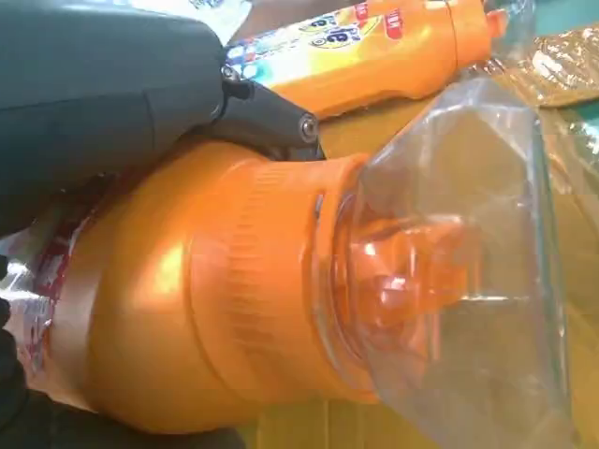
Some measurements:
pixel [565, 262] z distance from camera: 177 millimeters.
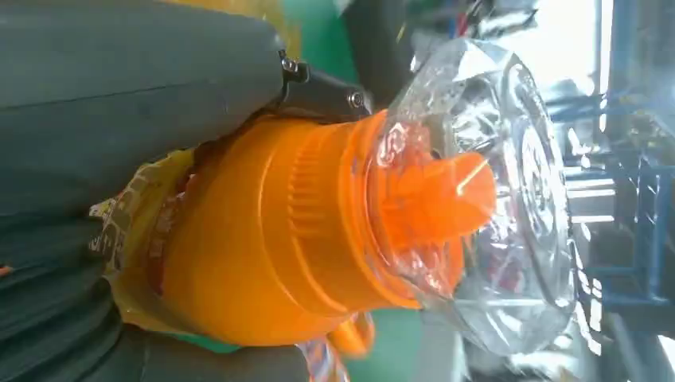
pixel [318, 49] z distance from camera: 651 millimeters.
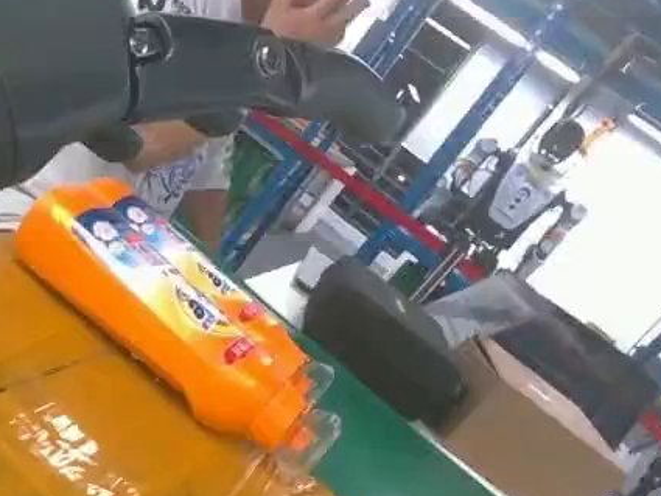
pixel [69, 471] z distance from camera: 357 millimeters.
